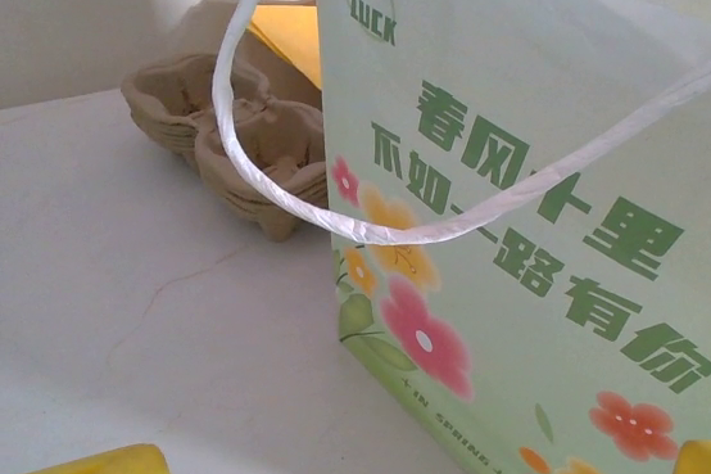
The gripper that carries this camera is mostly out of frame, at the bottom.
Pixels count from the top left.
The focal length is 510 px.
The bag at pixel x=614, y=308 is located 78 mm from the end effector's fingertips.
